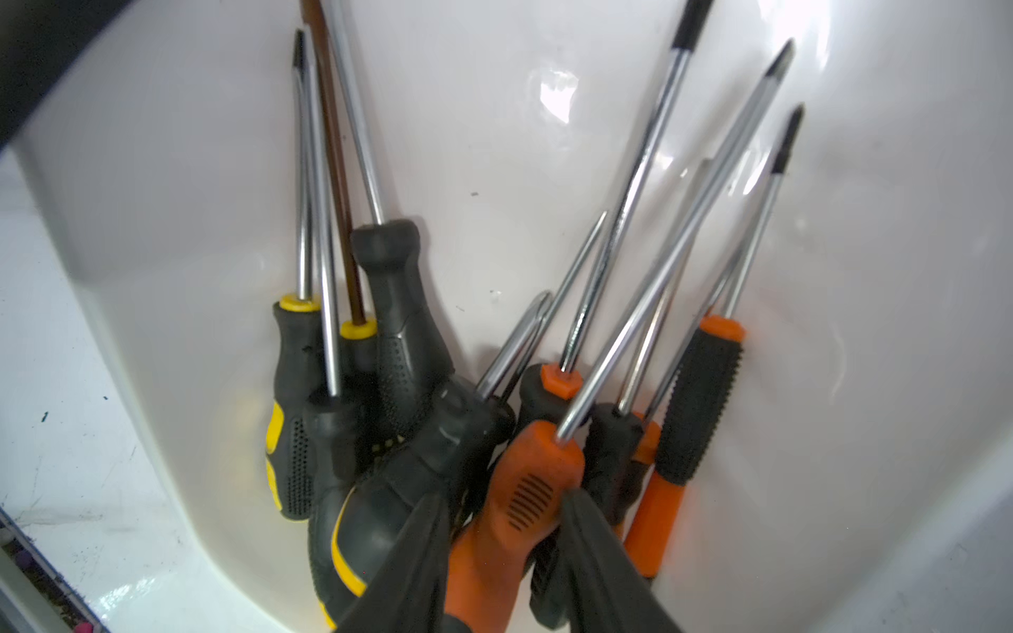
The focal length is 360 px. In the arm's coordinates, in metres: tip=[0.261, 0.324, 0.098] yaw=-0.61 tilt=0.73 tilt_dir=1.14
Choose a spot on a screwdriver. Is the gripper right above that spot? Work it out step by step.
Screwdriver: at (719, 335)
Spot straight below the gripper: (503, 512)
Error right in the picture ≈ 0.059 m
Error up in the picture ≈ 0.043 m
Picture right, in the arm's axes = (cos(yaw), sin(yaw)) = (cos(-0.61), sin(-0.61)) = (0.820, -0.573)
Picture up, in the arm's axes = (-sin(yaw), cos(yaw)) = (0.573, 0.820)
Move = error right × picture right + error up × picture up = 0.059 × (0.820, -0.573) + 0.043 × (0.573, 0.820) = (0.073, 0.001) m
Goal = tip + move = (0.261, 0.324) + (0.073, 0.001) = (0.334, 0.325) m
Length of the move = √(0.073² + 0.001²) = 0.073 m
Lined up (within 0.02 m)? 0.073 ≥ 0.02, so no
